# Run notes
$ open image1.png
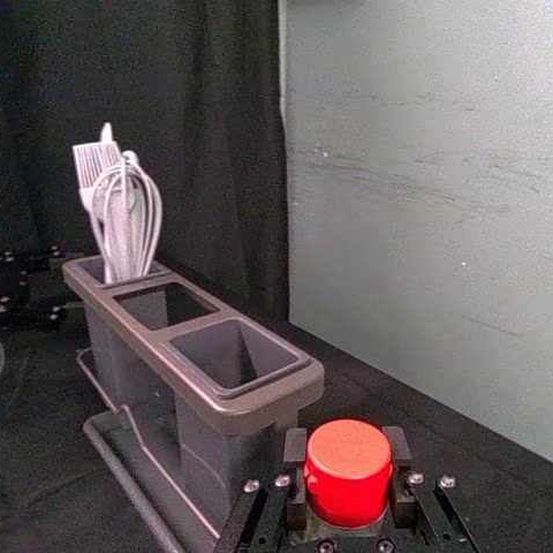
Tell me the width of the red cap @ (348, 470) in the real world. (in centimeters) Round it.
Side to side, the width of the red cap @ (348, 470) is about 3 centimeters.
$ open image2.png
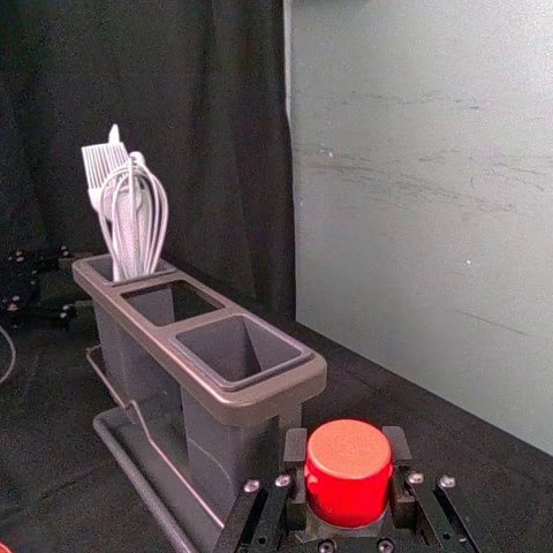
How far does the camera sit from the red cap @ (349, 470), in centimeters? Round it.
The distance between the lens and the red cap @ (349, 470) is 13 centimeters.
